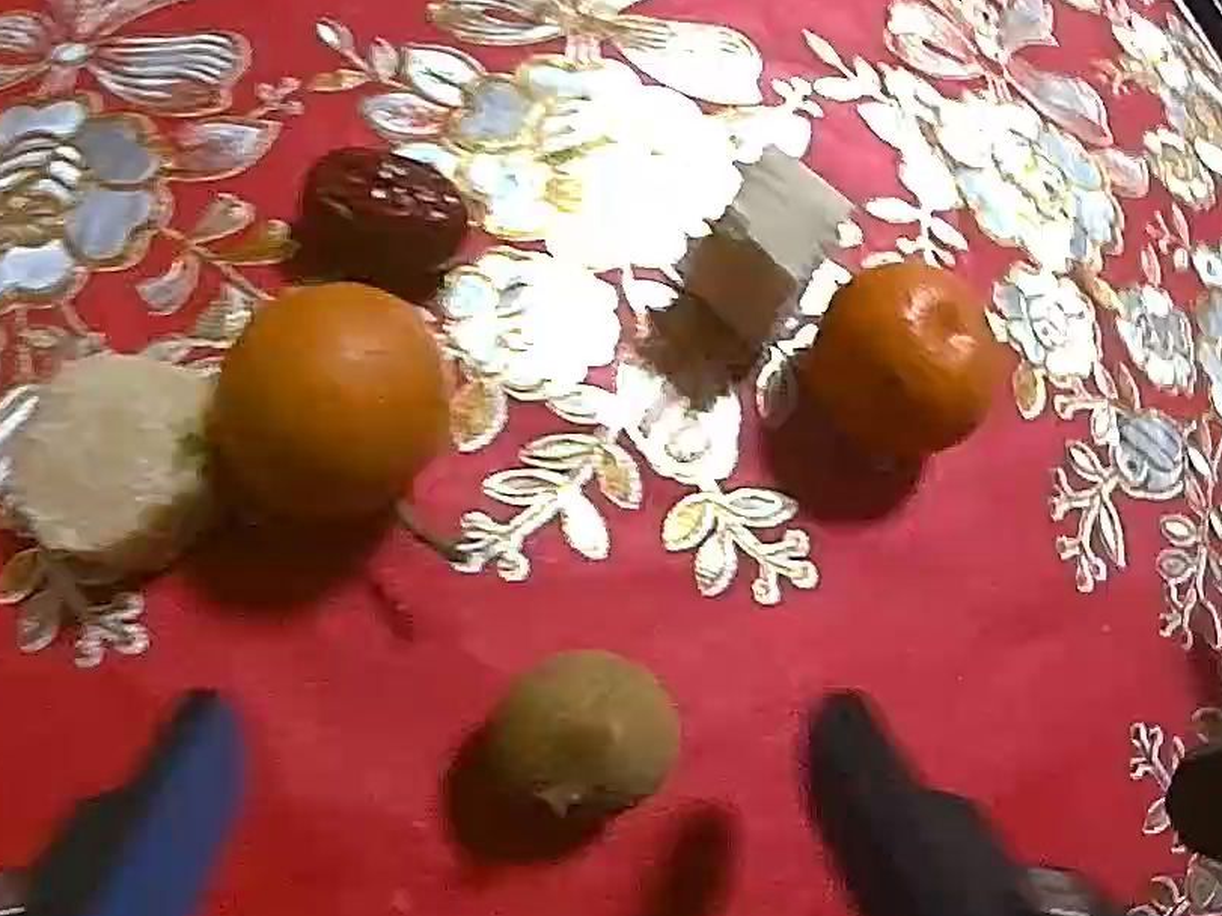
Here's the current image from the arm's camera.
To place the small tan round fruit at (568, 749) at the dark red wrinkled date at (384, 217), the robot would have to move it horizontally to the left in the image.
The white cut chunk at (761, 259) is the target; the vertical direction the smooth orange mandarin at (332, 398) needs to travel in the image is up.
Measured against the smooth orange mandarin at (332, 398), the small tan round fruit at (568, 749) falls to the right in the image.
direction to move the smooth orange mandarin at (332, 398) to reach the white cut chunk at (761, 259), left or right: right
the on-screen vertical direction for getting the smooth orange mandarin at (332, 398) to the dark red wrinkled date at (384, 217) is up
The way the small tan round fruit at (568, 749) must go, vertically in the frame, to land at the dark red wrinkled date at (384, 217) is up.
